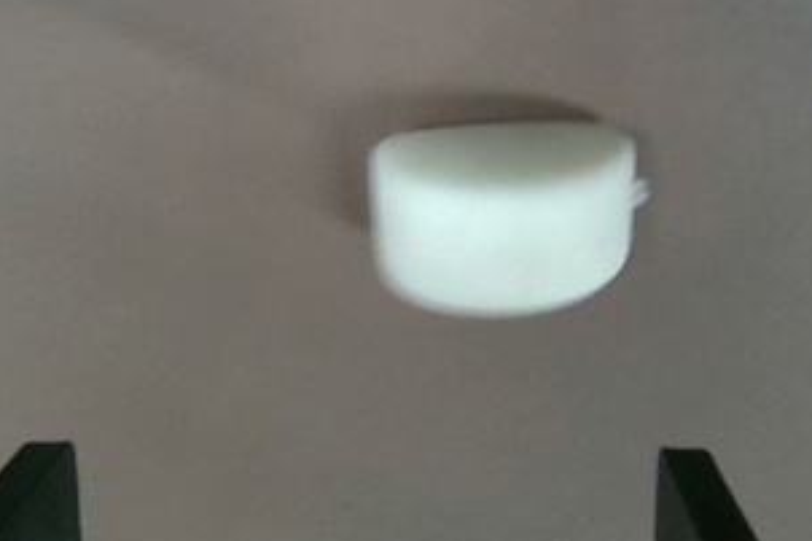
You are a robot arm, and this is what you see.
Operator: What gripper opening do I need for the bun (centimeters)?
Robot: 6.5
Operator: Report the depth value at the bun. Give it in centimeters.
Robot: 23.7
